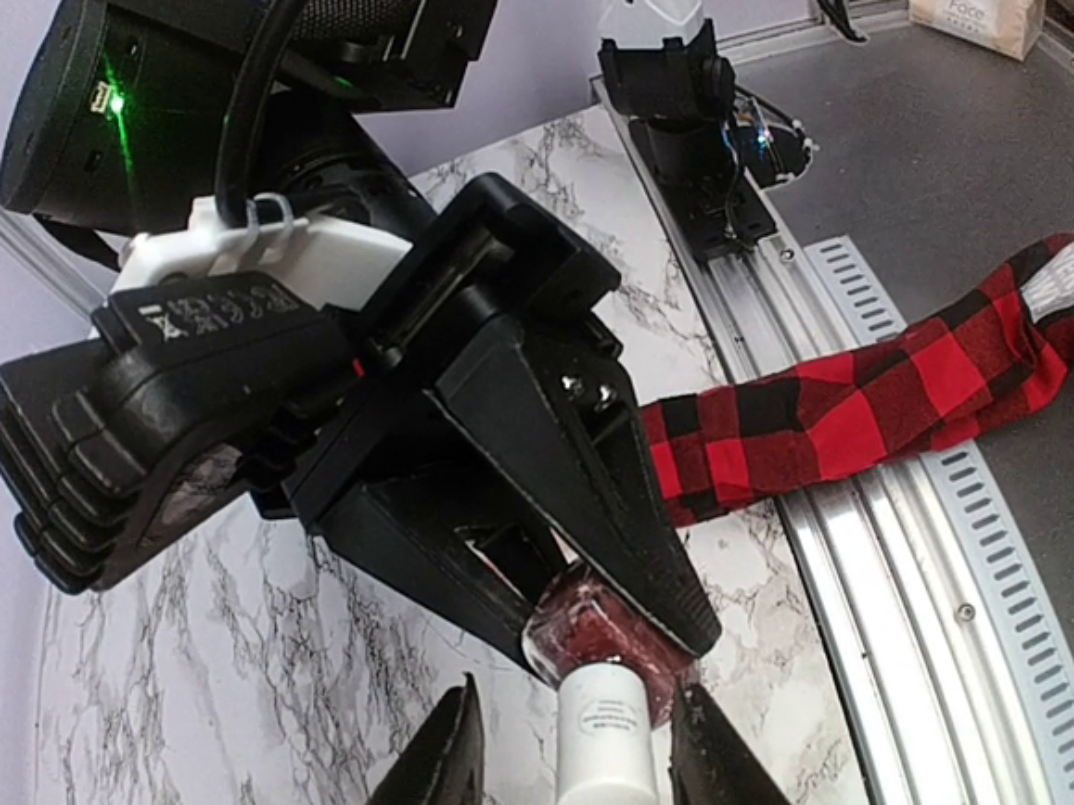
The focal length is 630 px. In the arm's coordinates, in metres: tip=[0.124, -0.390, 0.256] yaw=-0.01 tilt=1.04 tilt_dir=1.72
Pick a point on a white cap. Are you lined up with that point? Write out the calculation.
White cap: pixel (605, 742)
Where the gripper would land if it went straight down: (576, 715)
Gap right in the picture ≈ 0.006 m
Gap up in the picture ≈ -0.005 m
Picture right, in the arm's axes = (cos(yaw), sin(yaw)) = (cos(-0.01), sin(-0.01)) = (1.000, -0.010)
Picture up, in the arm's axes = (-sin(yaw), cos(yaw)) = (0.010, 1.000)
Move = gap right × picture right + gap up × picture up = 0.006 × (1.000, -0.010) + (-0.005) × (0.010, 1.000) = (0.006, -0.005) m
Goal = tip + move = (0.124, -0.390) + (0.006, -0.005) = (0.130, -0.395) m
Distance to move = √(0.006² + (-0.005)²) = 0.008 m
Lined up (within 0.02 m)? 0.008 < 0.02, so yes
